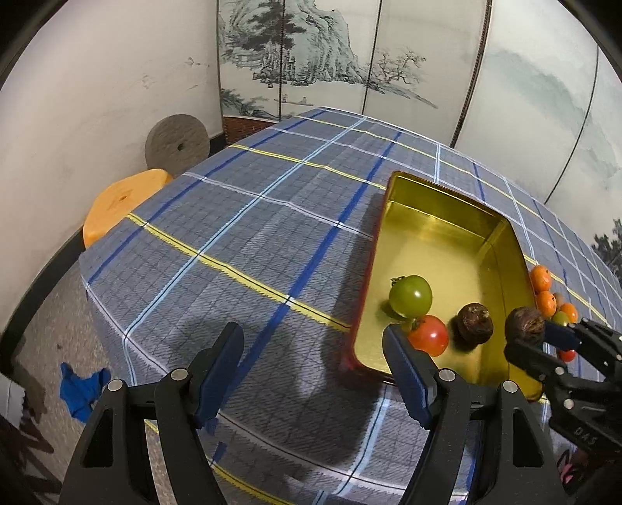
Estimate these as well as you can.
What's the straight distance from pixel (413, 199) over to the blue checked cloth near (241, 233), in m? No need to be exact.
Roughly 0.21 m

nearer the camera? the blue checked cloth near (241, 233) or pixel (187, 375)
Pixel (187, 375)

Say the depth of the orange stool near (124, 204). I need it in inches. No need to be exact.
Roughly 20 in

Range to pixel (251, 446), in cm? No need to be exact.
Roughly 12 cm

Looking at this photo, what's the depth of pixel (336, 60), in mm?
Roughly 846 mm

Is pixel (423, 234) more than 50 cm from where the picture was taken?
No

